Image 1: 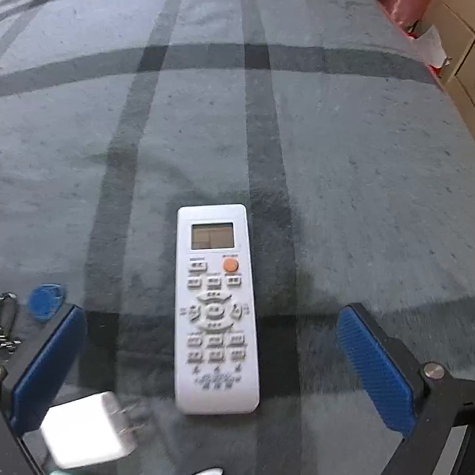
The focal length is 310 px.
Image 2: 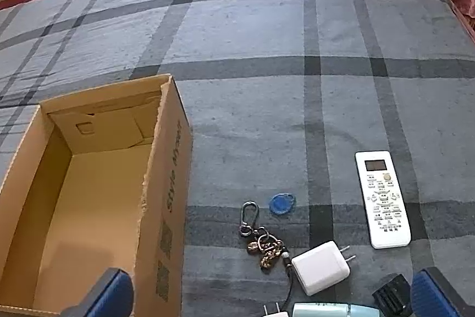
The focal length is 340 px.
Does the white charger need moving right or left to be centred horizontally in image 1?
right
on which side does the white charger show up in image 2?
right
